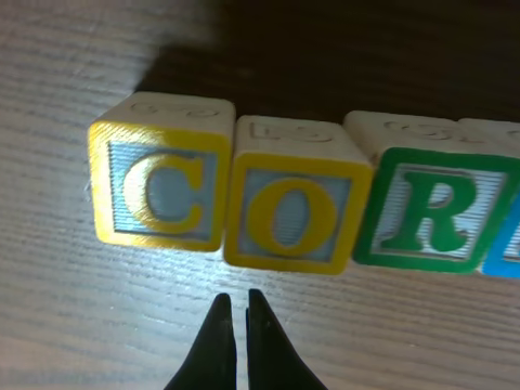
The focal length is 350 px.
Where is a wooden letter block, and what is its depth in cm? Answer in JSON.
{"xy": [161, 137], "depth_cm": 7.0}
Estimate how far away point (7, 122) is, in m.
0.103
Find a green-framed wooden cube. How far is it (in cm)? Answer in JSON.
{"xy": [451, 173], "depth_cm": 7.1}
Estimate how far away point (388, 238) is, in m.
0.078
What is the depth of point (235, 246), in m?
0.079
